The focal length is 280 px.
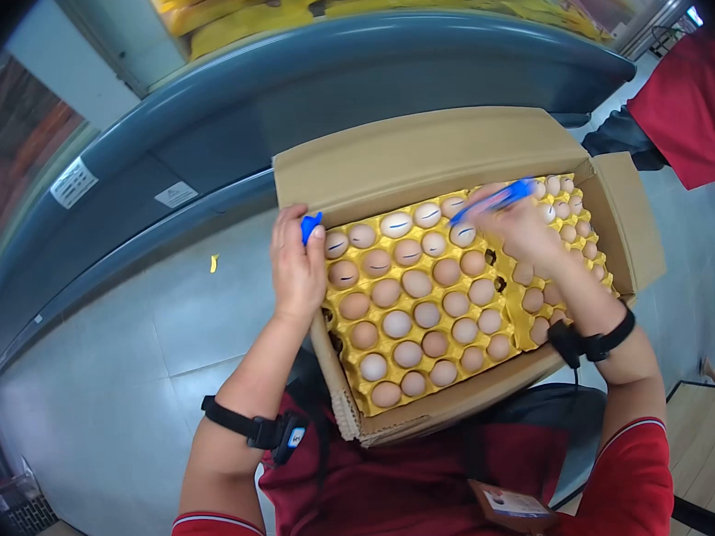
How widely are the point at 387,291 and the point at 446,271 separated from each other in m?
0.100

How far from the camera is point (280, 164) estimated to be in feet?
1.395

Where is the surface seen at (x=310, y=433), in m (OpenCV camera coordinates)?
(-0.080, 0.269, 0.399)

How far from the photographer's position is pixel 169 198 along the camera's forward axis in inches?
16.29

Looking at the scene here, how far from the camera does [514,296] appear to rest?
433mm

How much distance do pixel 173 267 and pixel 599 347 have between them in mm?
987

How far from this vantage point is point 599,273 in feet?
1.395

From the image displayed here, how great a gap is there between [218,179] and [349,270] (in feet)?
0.950

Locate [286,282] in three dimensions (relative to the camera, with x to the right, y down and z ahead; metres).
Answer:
(-0.079, 0.015, 0.309)

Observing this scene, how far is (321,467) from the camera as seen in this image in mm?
348

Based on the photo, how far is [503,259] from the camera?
44.1 cm

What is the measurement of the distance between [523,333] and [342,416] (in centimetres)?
33.1

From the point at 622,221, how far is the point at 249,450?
0.720 meters

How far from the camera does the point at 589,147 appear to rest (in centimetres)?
55.8

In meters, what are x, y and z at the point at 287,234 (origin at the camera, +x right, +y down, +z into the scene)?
(-0.081, -0.039, 0.319)

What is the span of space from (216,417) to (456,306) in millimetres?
374

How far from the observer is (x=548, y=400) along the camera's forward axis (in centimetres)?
31.4

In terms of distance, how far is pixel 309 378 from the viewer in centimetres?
41.3
